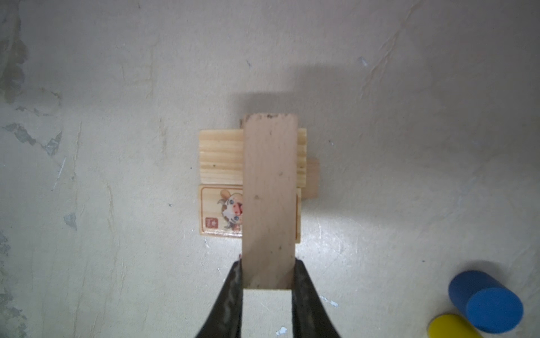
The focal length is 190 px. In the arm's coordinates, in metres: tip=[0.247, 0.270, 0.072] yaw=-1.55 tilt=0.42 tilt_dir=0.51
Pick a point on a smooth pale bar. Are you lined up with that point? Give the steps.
Smooth pale bar: at (270, 181)
Where the gripper would land: (265, 275)
Offset right in the picture ≈ 0.003 m
Offset up in the picture ≈ 0.045 m
Picture right, in the arm's axes = (cos(yaw), sin(yaw)) = (cos(-1.55), sin(-1.55)) = (0.021, -1.000)
Picture up, in the arm's axes = (-sin(yaw), cos(yaw)) = (1.000, 0.021)
Move = offset right * picture right + offset up * picture up = 0.003 * (0.021, -1.000) + 0.045 * (1.000, 0.021) = (0.045, -0.002) m
New position = tip + move = (0.247, 0.270) + (0.045, -0.002) = (0.292, 0.268) m
Distance to move = sqrt(0.045^2 + (-0.002)^2) = 0.045 m
Lined up (within 0.02 m)? 0.045 >= 0.02, so no
